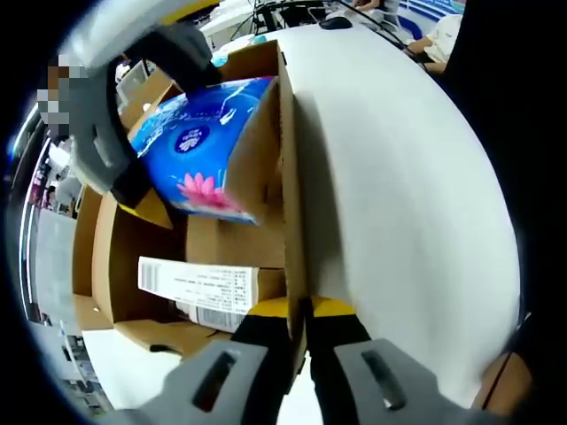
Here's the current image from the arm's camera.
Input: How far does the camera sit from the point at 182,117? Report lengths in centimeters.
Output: That's 9 cm.
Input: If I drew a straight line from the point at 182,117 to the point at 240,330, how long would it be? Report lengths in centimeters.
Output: Just about 13 cm.
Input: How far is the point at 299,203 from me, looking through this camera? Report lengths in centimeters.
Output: 14 cm from the camera.
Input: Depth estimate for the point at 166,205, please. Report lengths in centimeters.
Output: 11 cm, roughly.
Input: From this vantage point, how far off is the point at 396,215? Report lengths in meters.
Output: 0.15 m.
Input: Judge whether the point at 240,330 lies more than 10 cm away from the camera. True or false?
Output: False.
